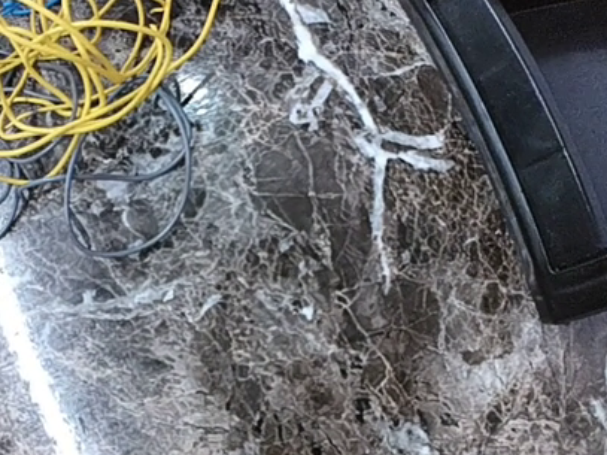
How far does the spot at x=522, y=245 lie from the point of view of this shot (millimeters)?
139 millimeters or so.

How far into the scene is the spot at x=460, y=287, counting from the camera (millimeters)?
That's 164 millimeters.

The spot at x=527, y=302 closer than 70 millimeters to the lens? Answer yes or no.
no

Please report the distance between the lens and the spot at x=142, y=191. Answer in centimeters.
It's 16.6 centimeters away.

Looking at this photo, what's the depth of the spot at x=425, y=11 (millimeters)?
About 148 millimeters from the camera.

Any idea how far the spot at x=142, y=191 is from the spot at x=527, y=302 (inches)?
Around 5.4 inches, point to point.

